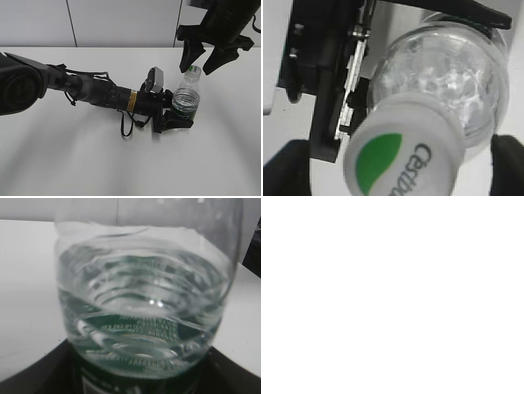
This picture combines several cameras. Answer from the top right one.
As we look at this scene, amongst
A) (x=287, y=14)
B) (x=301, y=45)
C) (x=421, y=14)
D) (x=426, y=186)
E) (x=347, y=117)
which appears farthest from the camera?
(x=421, y=14)

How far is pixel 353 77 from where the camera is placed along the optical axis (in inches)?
9.32

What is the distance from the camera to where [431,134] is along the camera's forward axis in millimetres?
108

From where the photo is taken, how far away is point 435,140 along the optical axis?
0.351 ft

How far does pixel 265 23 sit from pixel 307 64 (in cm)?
5.8

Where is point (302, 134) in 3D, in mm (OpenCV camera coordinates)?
(-70, 28, 335)

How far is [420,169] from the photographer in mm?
106

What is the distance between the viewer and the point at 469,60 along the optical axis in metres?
0.156

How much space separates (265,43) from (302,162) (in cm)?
5.5

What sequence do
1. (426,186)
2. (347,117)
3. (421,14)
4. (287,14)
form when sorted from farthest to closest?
(421,14)
(347,117)
(287,14)
(426,186)

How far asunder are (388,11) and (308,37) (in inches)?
3.86

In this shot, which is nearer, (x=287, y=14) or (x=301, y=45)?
(x=287, y=14)

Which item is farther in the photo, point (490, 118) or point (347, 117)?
point (347, 117)

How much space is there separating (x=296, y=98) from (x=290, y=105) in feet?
0.338

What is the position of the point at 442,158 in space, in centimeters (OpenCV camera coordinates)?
(1.2, 1.5, 10.6)

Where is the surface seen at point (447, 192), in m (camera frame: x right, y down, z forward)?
(0.014, 0.023, 0.109)

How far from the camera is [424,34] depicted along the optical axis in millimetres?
166

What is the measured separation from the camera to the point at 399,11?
0.282 metres

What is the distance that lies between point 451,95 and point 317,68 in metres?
0.079

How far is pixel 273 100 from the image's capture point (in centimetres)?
15.7

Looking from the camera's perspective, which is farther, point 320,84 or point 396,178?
point 320,84

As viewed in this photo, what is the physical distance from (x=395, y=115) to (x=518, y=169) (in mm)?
33

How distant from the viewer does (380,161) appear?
0.108 metres
